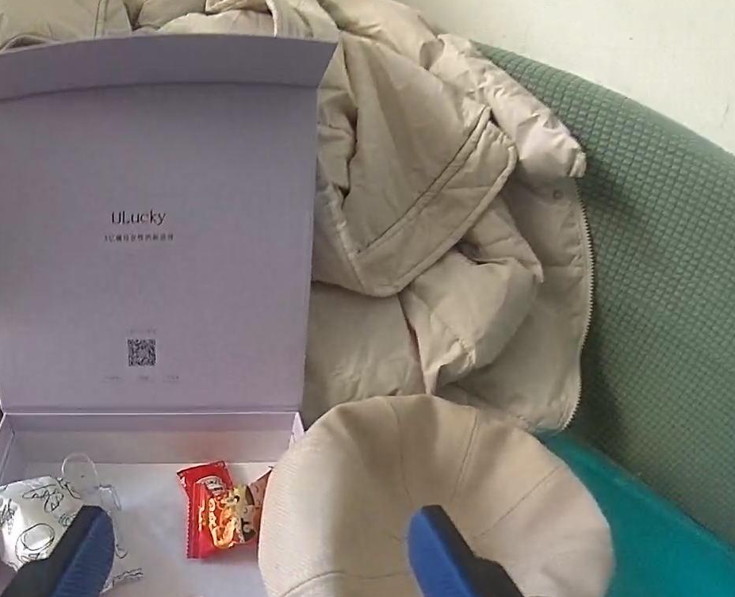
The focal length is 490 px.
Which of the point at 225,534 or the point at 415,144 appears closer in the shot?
the point at 225,534

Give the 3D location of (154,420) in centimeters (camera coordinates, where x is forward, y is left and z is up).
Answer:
(30.5, 14.6, -8.3)

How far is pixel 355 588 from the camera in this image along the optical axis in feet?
0.605

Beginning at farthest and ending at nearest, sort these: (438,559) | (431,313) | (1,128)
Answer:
(431,313) > (1,128) > (438,559)

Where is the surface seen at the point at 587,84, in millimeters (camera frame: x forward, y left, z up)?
(401, -218, 207)

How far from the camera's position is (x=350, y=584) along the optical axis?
18.3 centimetres

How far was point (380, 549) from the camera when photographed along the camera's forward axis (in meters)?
0.236

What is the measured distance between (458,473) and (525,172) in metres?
0.258

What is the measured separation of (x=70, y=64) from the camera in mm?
221

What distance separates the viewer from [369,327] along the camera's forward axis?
35.7 centimetres

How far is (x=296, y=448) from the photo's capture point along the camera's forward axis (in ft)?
0.818

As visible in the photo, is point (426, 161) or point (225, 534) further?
point (426, 161)

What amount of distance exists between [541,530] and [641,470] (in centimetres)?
26.7

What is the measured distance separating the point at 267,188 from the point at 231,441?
180 millimetres

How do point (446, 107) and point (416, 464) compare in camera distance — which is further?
point (446, 107)

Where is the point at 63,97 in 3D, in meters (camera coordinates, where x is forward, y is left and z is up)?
(0.246, 0.179, 0.136)

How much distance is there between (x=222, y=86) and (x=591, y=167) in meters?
0.324

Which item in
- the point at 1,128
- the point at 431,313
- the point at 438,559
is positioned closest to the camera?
the point at 438,559

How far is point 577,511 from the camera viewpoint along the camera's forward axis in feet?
0.890

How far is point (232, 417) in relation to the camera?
0.321 meters

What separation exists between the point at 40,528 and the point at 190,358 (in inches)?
5.75

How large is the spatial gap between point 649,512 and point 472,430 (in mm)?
253

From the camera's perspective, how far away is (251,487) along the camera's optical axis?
28.9 centimetres
